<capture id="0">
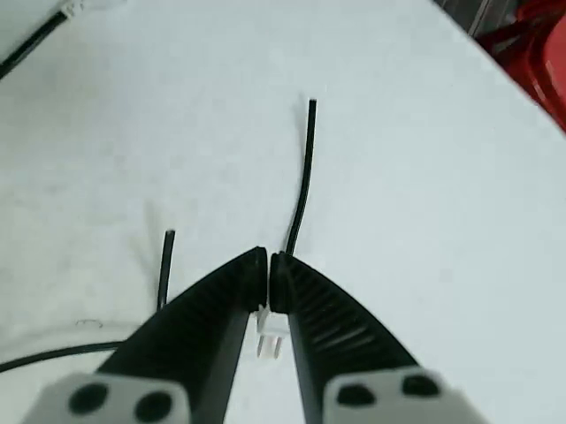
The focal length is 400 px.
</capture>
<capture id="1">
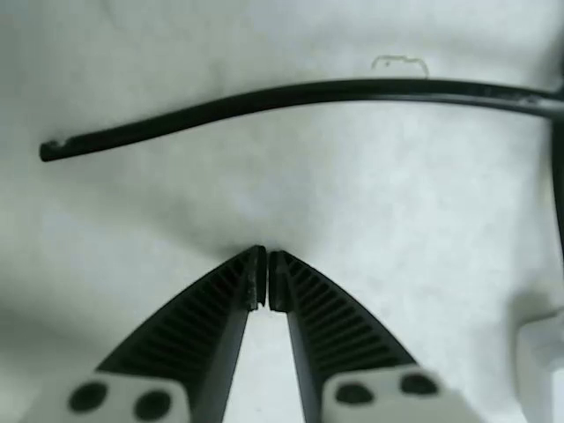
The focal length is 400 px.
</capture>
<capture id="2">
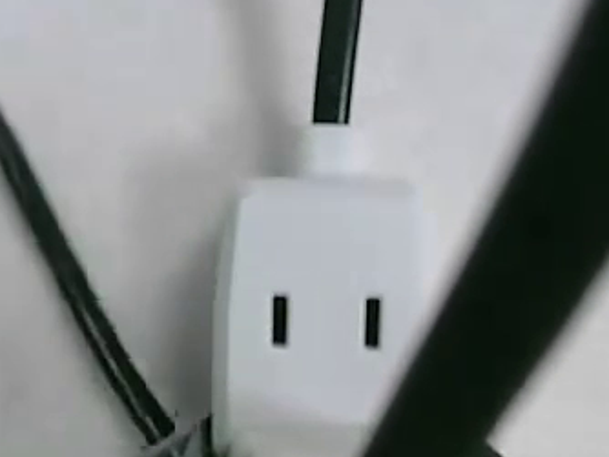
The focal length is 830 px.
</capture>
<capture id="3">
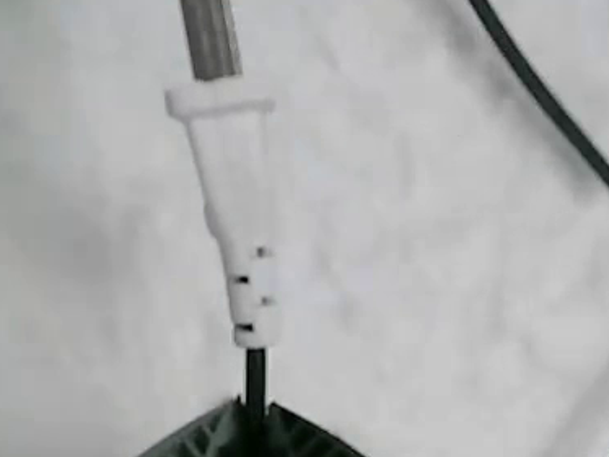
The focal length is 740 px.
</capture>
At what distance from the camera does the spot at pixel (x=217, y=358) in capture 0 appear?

approx. 3.5 inches

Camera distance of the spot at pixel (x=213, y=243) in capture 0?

approx. 10.3 inches

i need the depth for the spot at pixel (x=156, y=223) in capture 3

approx. 7.9 inches

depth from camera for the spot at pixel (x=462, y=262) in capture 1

approx. 4.7 inches

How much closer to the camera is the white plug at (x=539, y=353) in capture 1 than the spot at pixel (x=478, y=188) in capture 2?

1.2 inches

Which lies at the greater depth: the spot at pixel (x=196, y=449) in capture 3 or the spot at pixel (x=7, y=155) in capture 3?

the spot at pixel (x=7, y=155) in capture 3

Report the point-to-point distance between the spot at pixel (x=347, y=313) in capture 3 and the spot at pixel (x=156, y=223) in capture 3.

approx. 2.3 inches

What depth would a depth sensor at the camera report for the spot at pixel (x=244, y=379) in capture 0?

approx. 10.5 inches

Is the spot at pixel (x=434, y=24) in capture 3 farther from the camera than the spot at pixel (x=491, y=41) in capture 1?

yes

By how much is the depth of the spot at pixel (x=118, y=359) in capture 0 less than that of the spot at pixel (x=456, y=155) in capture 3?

4.4 inches

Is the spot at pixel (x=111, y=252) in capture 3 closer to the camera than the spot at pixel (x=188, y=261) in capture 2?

no

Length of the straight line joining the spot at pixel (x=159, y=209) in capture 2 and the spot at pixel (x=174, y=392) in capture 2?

approx. 1.3 inches

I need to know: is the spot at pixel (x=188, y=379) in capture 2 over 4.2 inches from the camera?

yes

